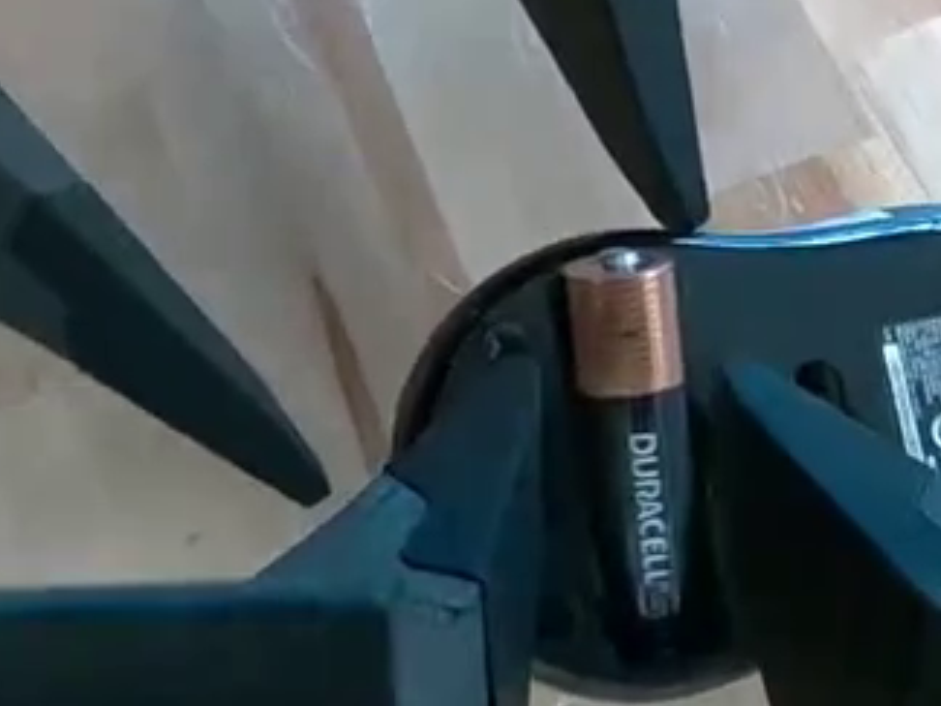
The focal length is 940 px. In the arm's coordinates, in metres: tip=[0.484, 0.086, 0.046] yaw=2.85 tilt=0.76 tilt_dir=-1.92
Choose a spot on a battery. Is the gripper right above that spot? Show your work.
Battery: pixel (628, 451)
Spot straight below the gripper: (639, 411)
Gap right in the picture ≈ -0.001 m
Gap up in the picture ≈ -0.004 m
Picture right, in the arm's axes = (cos(yaw), sin(yaw)) = (cos(2.85), sin(2.85)) = (-0.958, 0.287)
Picture up, in the arm's axes = (-sin(yaw), cos(yaw)) = (-0.287, -0.958)
Move = gap right · picture right + gap up · picture up = -0.001 · (-0.958, 0.287) + (-0.004) · (-0.287, -0.958) = (0.002, 0.004) m
New position = tip + move = (0.484, 0.086) + (0.002, 0.004) = (0.486, 0.090) m
Distance to move = √(0.002² + 0.004²) = 0.004 m
Lined up (within 0.02 m)? 0.004 < 0.02, so yes
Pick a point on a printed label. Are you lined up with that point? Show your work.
Printed label: pixel (927, 382)
Spot straight below the gripper: (639, 411)
Gap right in the picture ≈ 0.041 m
Gap up in the picture ≈ 0.006 m
Picture right, in the arm's axes = (cos(yaw), sin(yaw)) = (cos(2.85), sin(2.85)) = (-0.958, 0.287)
Picture up, in the arm's axes = (-sin(yaw), cos(yaw)) = (-0.287, -0.958)
Move = gap right · picture right + gap up · picture up = 0.041 · (-0.958, 0.287) + 0.006 · (-0.287, -0.958) = (-0.041, 0.006) m
New position = tip + move = (0.484, 0.086) + (-0.041, 0.006) = (0.443, 0.092) m
Distance to move = √((-0.041)² + 0.006²) = 0.041 m
Lined up (within 0.02 m)? 0.041 ≥ 0.02, so no
